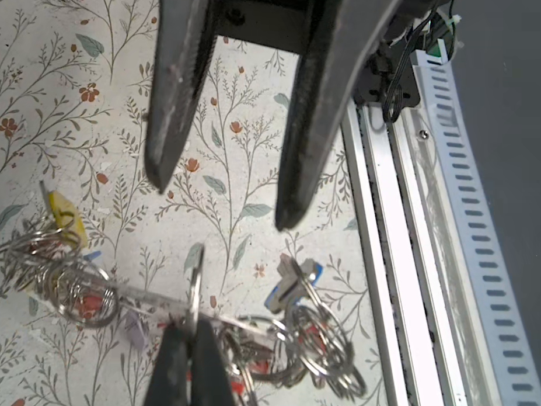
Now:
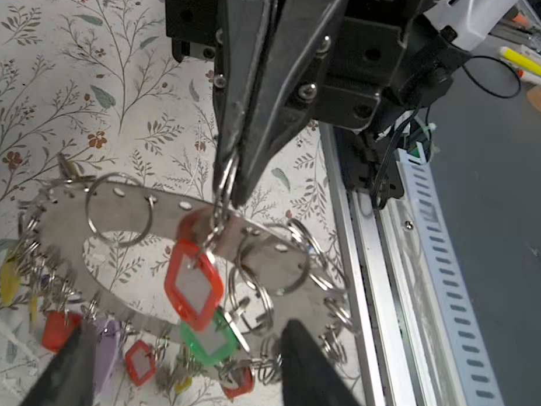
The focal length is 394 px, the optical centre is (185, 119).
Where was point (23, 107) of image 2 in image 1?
[10, 70]
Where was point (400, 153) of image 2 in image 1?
[417, 56]
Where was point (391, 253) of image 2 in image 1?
[403, 165]
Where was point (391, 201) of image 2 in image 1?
[405, 111]
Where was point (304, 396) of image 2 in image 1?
on the gripper
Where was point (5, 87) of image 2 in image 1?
out of view
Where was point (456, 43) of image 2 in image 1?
out of view
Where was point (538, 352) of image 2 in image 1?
out of view
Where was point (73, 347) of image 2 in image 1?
on the gripper
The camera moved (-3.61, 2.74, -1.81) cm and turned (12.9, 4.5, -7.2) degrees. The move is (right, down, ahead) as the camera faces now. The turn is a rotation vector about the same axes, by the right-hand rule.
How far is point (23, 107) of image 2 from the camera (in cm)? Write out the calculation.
Match in image 1: (10, 70)
Lens distortion: small
Without the rotation = (10, 70) rotated by (-12.9, -4.5, 7.2) degrees = (-24, 134)
Shift in x = -24 − 23 = -47 px
Pixels from centre = -24 − 185 = -209 px
Depth = (focal length × move right − pixels from centre × move ahead) / shift = (394 × (-3.61) − (-209) × (-1.81)) / (-47) = (-1422.34 − 378.29) / (-47) = -1800.63 / (-47) = 38.3 cm
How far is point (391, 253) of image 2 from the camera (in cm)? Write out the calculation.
Match in image 1: (403, 165)
Lens distortion: small, but non-square pixels can throw off triangulation
Depth ≈ 39.7 cm
